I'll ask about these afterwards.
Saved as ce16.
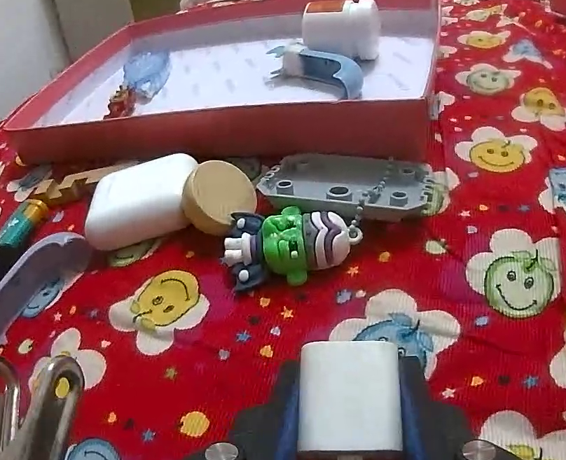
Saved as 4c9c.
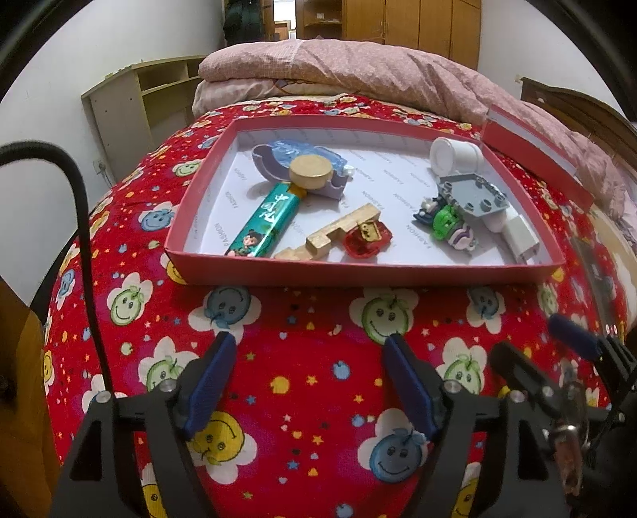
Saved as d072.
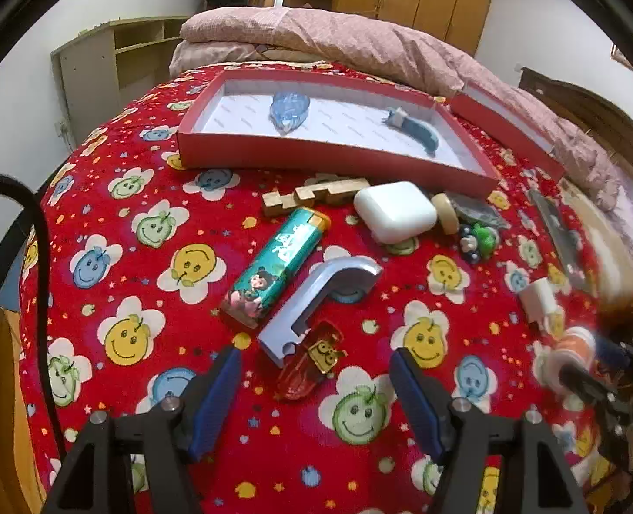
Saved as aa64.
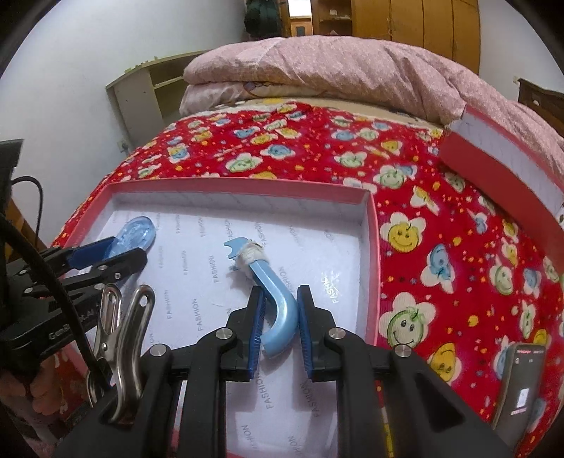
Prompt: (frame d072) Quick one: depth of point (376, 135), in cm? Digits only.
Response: 25.2

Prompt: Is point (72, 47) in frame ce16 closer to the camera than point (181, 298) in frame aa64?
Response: No

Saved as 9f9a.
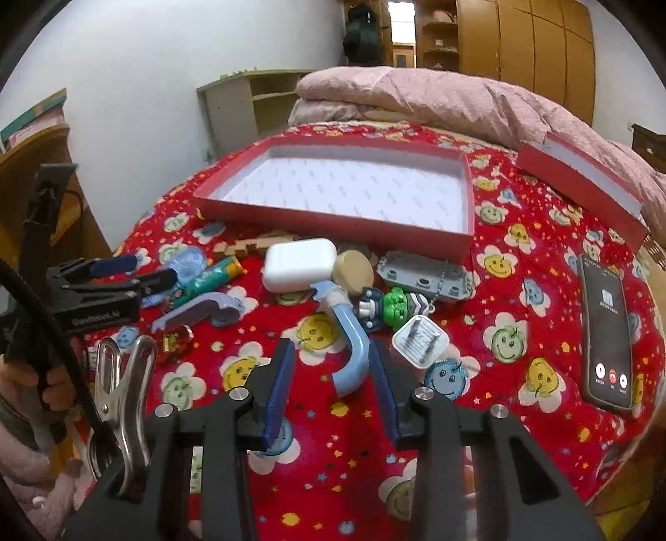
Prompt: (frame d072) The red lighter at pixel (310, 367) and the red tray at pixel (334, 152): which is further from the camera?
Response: red tray

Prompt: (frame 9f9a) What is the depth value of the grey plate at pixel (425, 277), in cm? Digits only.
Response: 17.7

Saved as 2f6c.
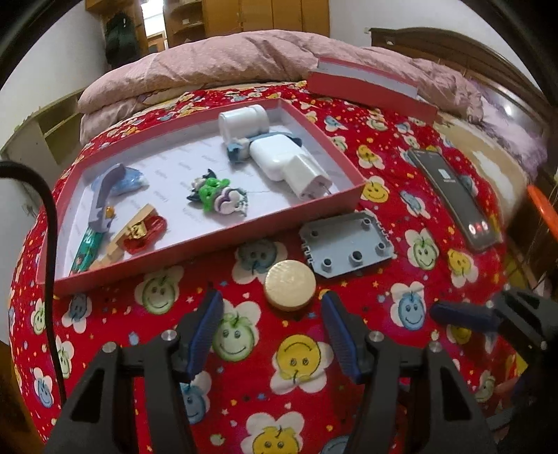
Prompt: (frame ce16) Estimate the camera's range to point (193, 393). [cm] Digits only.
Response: 13.1

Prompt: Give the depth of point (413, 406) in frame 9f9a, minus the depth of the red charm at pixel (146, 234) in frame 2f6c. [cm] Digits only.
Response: -7.3

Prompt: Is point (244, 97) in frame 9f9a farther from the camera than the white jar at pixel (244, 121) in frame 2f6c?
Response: Yes

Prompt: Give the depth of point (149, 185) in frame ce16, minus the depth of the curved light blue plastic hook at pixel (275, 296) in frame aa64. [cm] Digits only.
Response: 7.2

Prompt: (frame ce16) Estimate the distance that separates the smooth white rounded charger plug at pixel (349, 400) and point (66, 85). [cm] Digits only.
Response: 33.4

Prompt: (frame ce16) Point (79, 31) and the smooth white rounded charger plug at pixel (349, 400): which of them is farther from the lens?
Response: point (79, 31)

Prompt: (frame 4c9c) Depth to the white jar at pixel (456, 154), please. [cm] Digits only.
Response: 16.7

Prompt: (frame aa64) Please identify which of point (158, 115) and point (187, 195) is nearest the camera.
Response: point (187, 195)

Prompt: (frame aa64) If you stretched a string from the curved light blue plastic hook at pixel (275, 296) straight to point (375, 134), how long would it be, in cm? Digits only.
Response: 30.8

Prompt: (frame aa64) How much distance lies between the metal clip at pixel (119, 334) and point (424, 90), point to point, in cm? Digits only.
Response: 67.1

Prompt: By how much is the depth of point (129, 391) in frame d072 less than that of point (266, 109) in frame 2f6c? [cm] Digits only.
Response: 13.8

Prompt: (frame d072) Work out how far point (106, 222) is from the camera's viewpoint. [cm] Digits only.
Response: 14.3

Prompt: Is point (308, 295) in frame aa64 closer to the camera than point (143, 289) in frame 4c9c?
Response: Yes

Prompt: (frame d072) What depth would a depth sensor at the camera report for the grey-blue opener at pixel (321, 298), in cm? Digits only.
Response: 12.9

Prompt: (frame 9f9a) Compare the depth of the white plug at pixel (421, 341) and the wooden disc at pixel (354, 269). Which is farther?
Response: wooden disc

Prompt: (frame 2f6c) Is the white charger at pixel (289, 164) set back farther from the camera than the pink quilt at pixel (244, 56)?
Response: No

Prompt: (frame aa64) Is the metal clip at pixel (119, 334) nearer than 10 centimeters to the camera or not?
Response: Yes

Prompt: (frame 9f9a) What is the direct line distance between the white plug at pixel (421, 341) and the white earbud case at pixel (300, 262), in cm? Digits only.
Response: 9.8

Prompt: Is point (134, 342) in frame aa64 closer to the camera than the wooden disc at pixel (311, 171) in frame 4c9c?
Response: Yes

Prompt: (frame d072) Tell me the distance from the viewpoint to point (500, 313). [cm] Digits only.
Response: 15.7

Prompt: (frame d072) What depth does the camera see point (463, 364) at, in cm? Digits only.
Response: 13.0

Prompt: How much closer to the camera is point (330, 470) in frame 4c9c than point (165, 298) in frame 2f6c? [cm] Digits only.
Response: 4.4

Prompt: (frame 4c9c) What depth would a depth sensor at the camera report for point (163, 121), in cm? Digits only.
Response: 128.3

